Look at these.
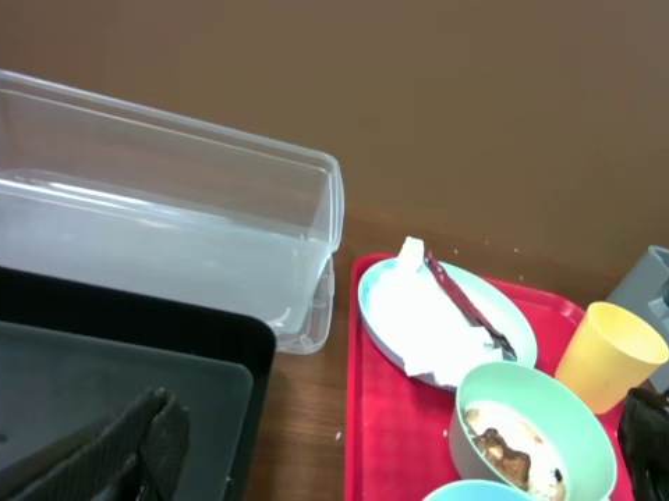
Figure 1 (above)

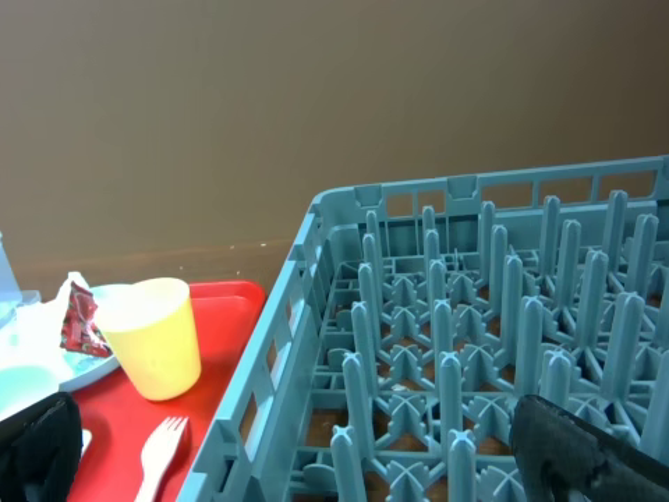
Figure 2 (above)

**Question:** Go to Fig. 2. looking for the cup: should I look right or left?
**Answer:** left

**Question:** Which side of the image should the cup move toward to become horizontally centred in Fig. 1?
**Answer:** left

